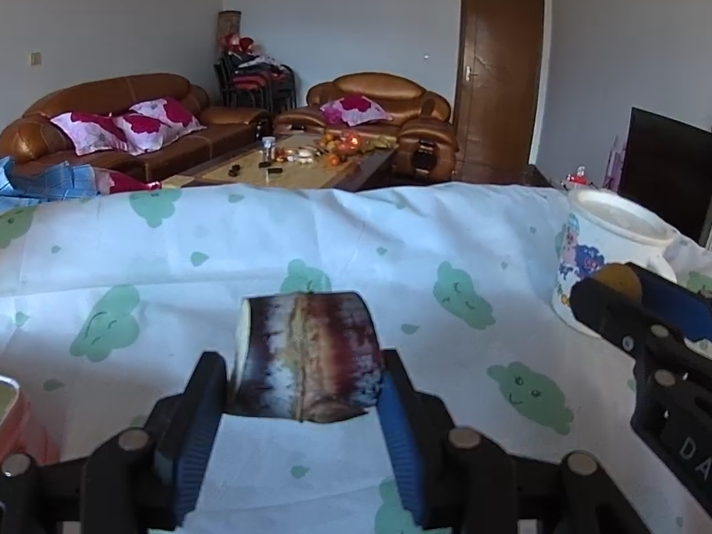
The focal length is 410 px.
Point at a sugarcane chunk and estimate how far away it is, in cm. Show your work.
Pixel: (308, 356)
Edges: (236, 348), (382, 362)
Size in pixels = sqrt((382 - 236)^2 + (362 - 348)^2) = 147 px
Physical size ≈ 3.8 cm
Distance from the camera = focal length * physical size / size in pixels = 410 * 3.8 / 147 = 10.6 cm
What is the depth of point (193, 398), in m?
0.09
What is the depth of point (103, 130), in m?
2.06
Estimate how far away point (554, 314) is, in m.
0.29
